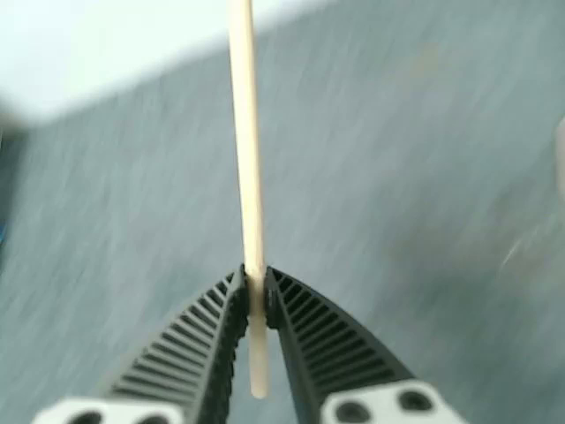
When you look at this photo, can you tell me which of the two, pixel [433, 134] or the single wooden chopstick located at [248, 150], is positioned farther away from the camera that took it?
That's pixel [433, 134].
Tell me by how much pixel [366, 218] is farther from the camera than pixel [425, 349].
Estimated 4.2cm.
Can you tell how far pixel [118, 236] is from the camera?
Looks like 36.0cm.
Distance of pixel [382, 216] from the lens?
It's roughly 29.9cm from the lens.
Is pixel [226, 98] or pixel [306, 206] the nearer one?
The nearer one is pixel [306, 206].
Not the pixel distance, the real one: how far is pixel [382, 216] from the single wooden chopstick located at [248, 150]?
Best guess: 20.2cm.
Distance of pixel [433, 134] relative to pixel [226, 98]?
19.3cm
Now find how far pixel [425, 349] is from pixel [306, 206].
~13.3cm
